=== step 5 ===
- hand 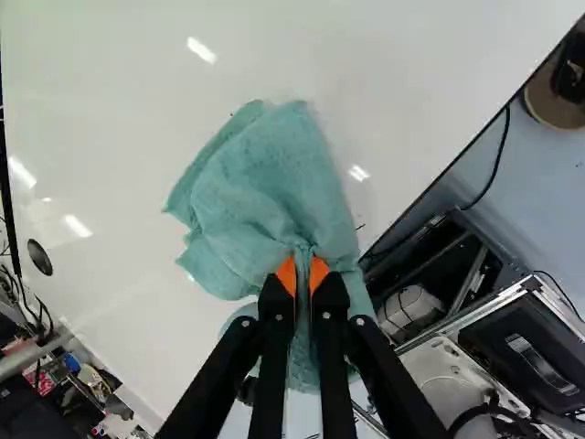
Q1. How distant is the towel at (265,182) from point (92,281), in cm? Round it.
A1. 43 cm

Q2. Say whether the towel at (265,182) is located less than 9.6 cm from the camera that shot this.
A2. no

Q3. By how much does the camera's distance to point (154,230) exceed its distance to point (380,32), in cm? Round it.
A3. 14 cm

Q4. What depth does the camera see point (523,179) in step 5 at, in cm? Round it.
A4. 74 cm

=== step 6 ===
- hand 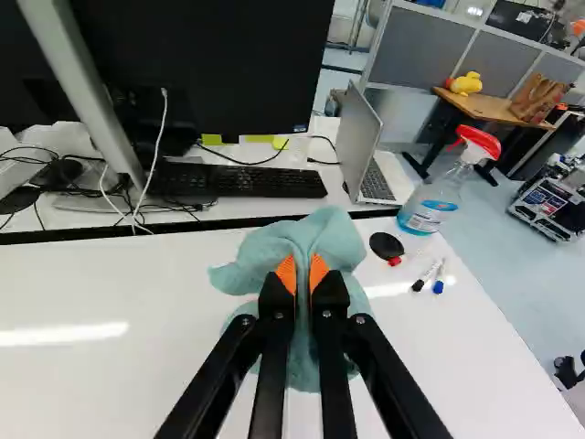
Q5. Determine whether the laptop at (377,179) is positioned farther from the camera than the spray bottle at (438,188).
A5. yes

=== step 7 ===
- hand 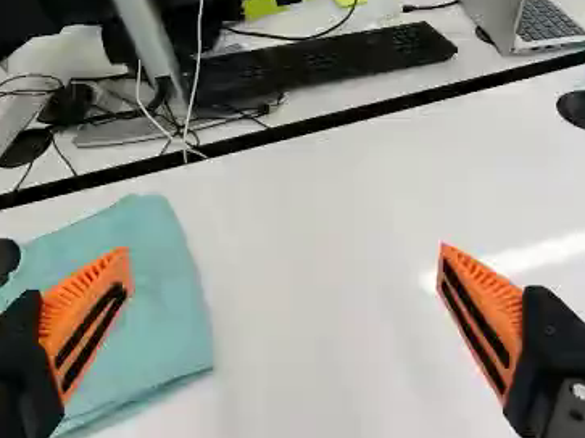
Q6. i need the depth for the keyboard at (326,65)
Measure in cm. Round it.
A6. 59 cm

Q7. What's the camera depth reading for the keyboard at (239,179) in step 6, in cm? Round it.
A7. 57 cm

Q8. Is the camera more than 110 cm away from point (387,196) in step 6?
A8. no

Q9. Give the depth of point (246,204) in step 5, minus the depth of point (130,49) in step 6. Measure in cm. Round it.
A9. -16 cm

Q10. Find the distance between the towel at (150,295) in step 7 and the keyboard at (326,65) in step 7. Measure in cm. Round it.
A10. 42 cm

